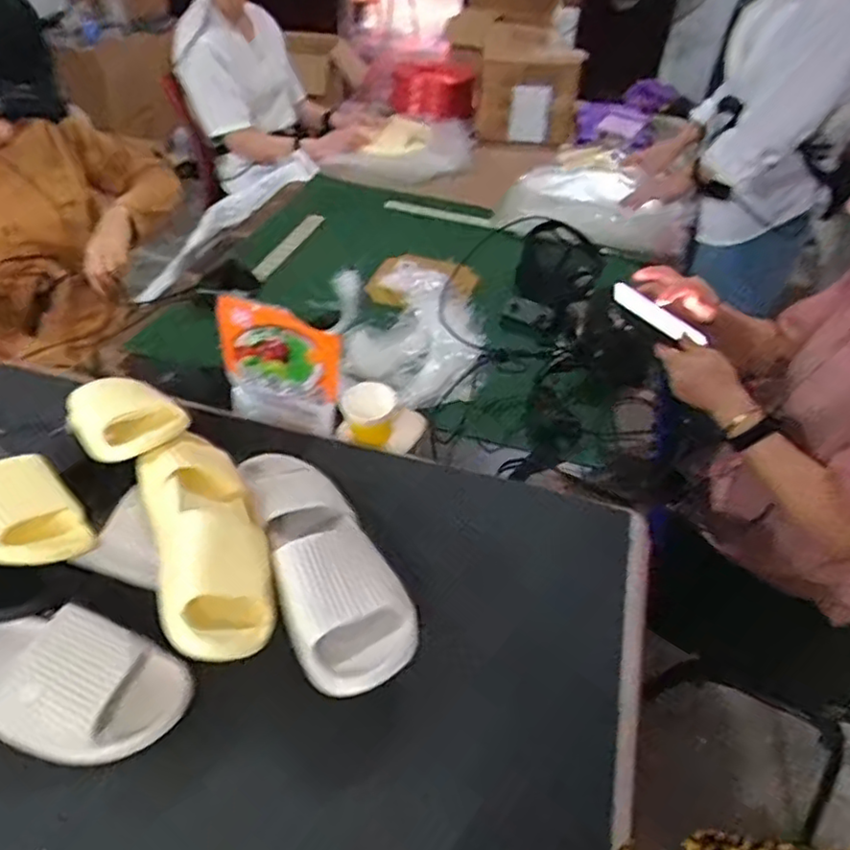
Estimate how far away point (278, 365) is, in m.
0.92
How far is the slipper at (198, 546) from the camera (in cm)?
66.8
